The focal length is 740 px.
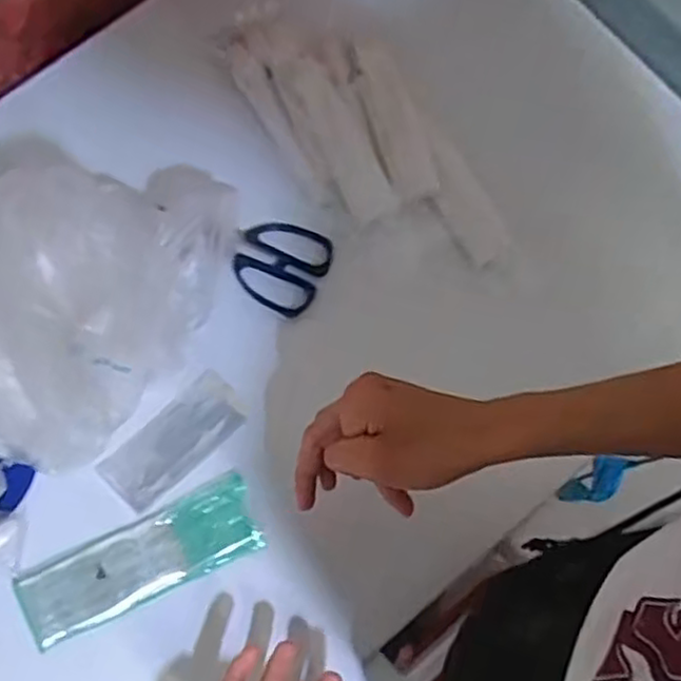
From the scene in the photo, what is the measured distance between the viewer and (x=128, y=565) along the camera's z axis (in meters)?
0.54

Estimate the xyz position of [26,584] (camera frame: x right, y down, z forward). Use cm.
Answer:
(-24.0, 18.5, 51.4)

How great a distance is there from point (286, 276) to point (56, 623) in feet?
1.13

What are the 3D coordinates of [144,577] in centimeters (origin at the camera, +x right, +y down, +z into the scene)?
(-15.2, 18.4, 53.6)

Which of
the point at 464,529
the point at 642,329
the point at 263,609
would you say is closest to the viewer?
the point at 263,609

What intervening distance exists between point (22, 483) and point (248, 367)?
0.21 m

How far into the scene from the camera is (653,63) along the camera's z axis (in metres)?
0.82

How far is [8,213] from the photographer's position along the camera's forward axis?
49.8 cm

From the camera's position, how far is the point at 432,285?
0.68 metres

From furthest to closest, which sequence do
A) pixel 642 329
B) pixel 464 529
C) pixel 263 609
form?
1. pixel 642 329
2. pixel 464 529
3. pixel 263 609

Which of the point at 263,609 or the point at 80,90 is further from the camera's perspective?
the point at 80,90

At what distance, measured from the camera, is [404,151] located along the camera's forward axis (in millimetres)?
704

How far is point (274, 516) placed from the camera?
0.58 m

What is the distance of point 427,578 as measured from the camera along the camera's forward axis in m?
0.60

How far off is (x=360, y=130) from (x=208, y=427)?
0.961 ft

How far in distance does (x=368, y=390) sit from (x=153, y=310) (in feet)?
0.67

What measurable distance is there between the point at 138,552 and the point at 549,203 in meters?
0.46

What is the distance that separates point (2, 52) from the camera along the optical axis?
707 mm

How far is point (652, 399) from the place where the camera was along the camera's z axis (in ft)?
1.51

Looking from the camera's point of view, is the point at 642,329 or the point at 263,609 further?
the point at 642,329

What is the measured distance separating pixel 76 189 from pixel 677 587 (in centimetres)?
45.7

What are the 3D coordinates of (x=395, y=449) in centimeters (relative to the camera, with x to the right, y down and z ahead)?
(3.2, 7.1, 46.7)

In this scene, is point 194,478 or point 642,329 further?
point 642,329
